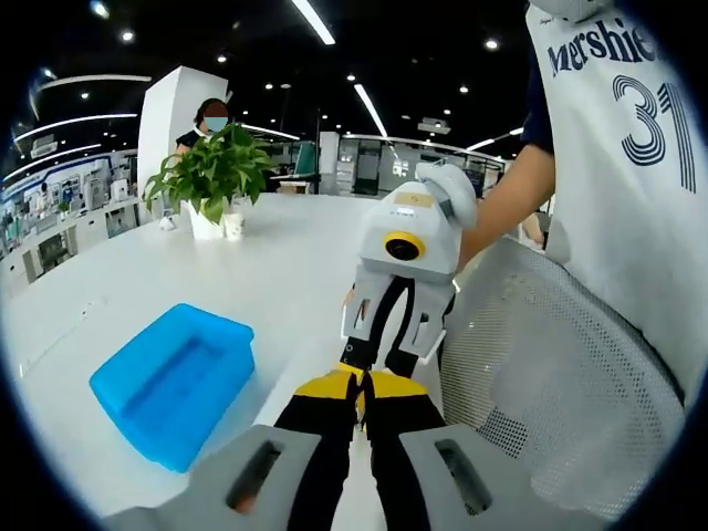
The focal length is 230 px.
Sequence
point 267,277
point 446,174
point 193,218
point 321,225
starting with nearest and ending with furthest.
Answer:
1. point 446,174
2. point 267,277
3. point 193,218
4. point 321,225

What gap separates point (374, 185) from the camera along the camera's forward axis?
16.894ft

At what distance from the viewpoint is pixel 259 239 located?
630 mm

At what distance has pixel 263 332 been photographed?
0.28 m

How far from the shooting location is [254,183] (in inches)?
23.06

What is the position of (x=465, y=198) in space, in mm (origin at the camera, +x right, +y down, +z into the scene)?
(71, -46, 140)

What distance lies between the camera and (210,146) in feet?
1.62

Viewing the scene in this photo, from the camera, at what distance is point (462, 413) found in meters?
0.19

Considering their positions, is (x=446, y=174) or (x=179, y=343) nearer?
(x=446, y=174)

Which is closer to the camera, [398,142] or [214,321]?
[214,321]

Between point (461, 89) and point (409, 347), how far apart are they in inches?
168.87

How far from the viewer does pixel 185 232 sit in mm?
646

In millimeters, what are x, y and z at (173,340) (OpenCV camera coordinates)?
(-219, 86, 202)

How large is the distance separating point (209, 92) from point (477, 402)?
396.7cm

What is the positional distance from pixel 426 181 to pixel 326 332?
0.733ft

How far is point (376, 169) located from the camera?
16.563 feet

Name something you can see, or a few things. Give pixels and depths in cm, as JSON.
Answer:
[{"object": "container", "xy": [172, 377], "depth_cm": 17.2}]

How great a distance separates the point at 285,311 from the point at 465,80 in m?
4.05
